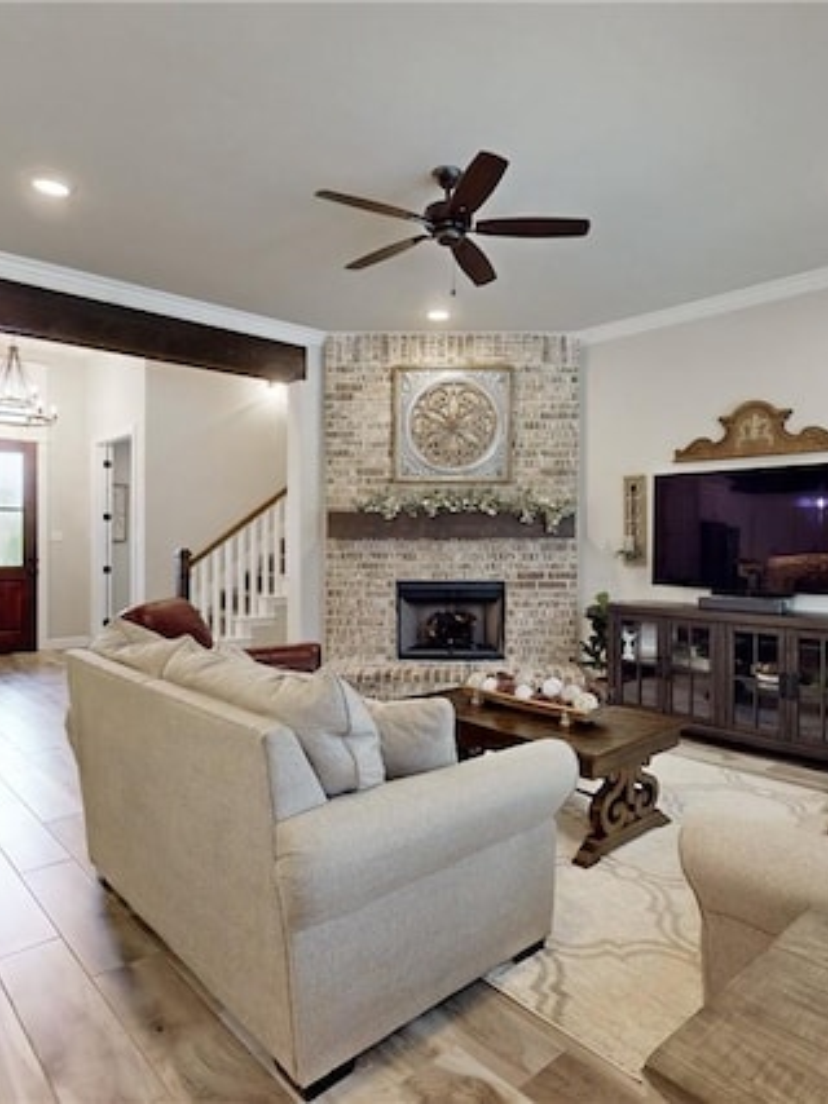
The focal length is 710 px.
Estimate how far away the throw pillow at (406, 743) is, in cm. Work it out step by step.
Opposite edges: (367, 708), (454, 708)
True span ≈ 23.6 cm
Span in pixels = 454 - 367 = 87 px
Depth = focal length · true span / span in pixels = 710 · 23.6 / 87 = 192.6 cm
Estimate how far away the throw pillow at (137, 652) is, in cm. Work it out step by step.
Opposite edges: (98, 633), (171, 658)
True span ≈ 26.1 cm
Span in pixels = √((171 - 98)² + (658 - 633)²) = 77 px
Depth = focal length · true span / span in pixels = 710 · 26.1 / 77 = 240.7 cm
